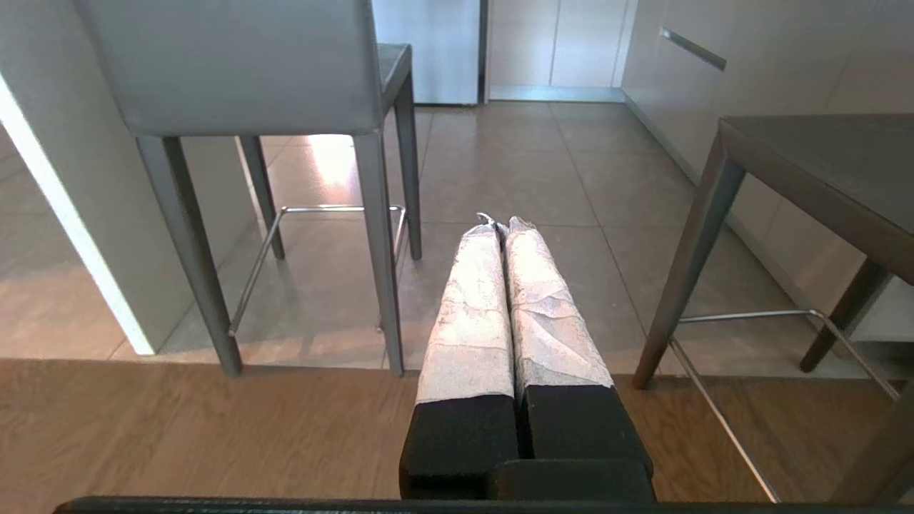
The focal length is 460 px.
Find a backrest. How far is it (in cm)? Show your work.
Location: (223, 66)
Edges: (102, 67), (378, 67)
Apparent size = 378 - 102 = 276 px
Actual size ≈ 36.8 cm
Depth = focal length · actual size / apparent size = 460 · 36.8 / 276 = 61.3 cm
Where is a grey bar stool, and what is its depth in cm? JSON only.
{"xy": [191, 54], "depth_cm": 60.0}
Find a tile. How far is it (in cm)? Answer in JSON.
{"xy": [503, 183], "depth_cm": 174.4}
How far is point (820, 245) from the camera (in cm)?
102.6
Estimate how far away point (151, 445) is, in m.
0.85
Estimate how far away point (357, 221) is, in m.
1.51
